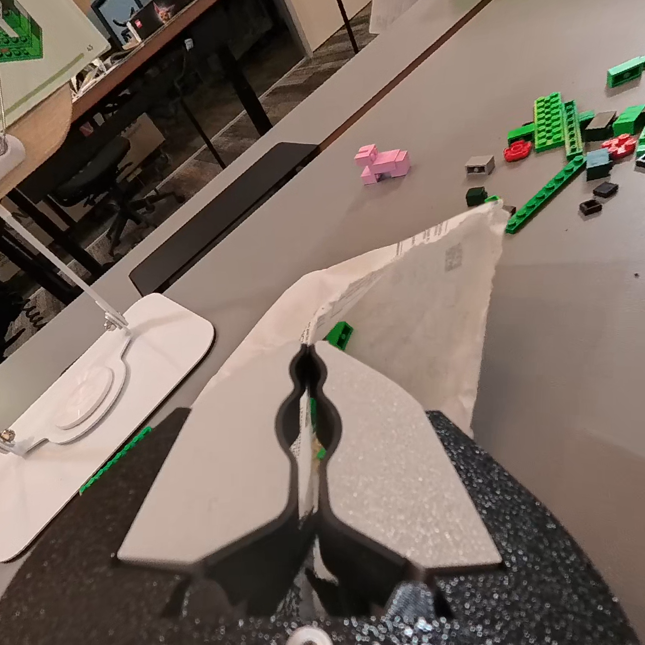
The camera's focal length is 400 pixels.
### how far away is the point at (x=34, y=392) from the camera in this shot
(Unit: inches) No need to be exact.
about 16 inches

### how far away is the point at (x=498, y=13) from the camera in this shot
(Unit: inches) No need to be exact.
about 19 inches

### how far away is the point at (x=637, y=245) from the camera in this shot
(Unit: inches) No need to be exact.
about 8 inches

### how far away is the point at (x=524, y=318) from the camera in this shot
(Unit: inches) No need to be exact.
about 8 inches

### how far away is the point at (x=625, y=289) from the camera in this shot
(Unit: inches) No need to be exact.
about 7 inches

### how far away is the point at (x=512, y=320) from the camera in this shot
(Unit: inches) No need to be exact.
about 8 inches

